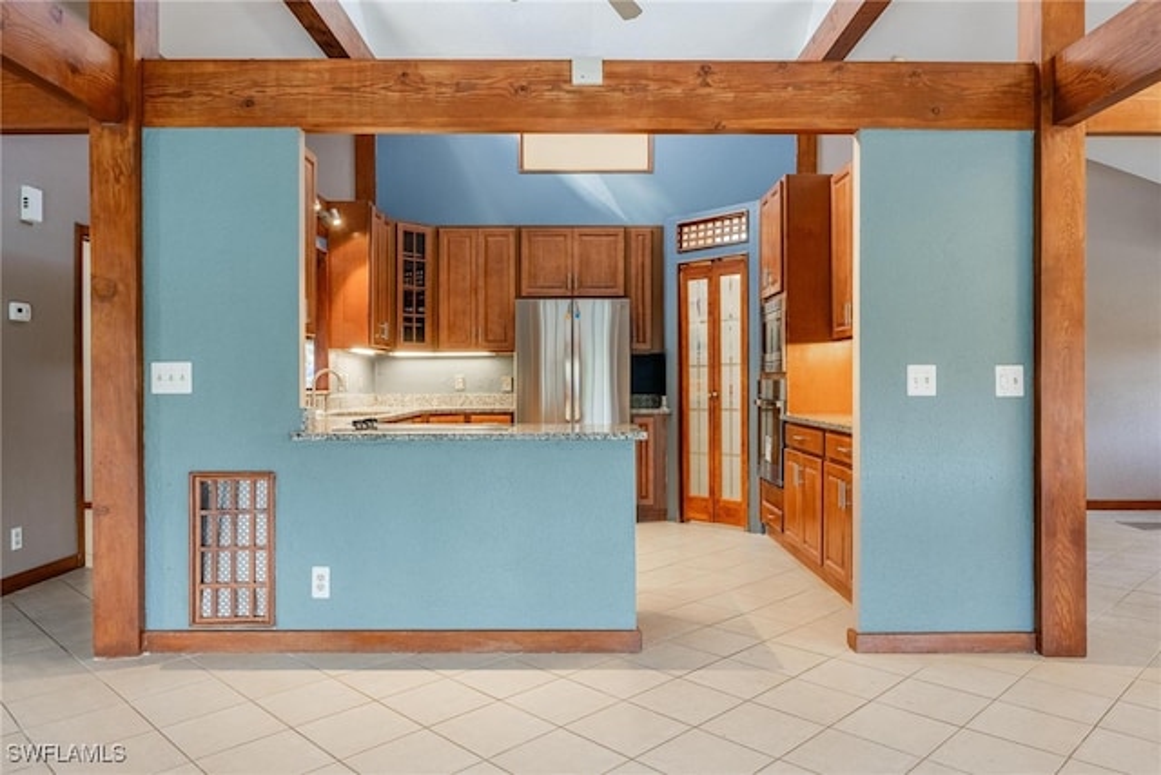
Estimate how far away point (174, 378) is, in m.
3.014
